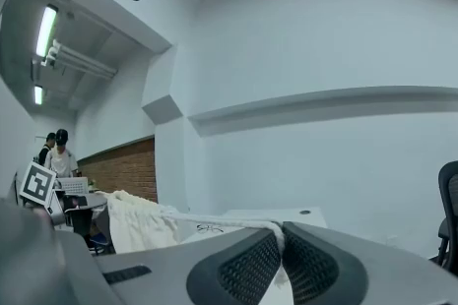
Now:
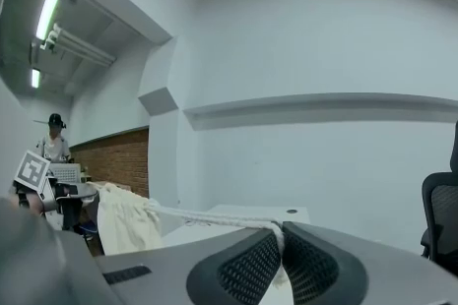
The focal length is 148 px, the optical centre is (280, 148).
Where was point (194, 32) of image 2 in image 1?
[193, 39]
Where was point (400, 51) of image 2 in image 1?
[401, 42]
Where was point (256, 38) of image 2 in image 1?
[256, 40]
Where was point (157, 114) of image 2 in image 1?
[161, 123]
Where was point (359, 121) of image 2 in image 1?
[366, 116]
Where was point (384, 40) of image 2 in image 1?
[385, 33]
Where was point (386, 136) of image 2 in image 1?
[395, 129]
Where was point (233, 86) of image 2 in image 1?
[237, 89]
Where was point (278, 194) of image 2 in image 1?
[289, 195]
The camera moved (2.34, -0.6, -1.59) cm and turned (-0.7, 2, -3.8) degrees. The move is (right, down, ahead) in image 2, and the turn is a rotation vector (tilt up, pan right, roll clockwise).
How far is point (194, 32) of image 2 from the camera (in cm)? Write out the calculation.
Same point in image 1: (193, 39)
Lens distortion: too large to triangulate
Depth ~ 114.8 cm
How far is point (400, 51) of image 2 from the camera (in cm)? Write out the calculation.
Same point in image 1: (401, 42)
Lens distortion: too large to triangulate
Depth ~ 84.0 cm
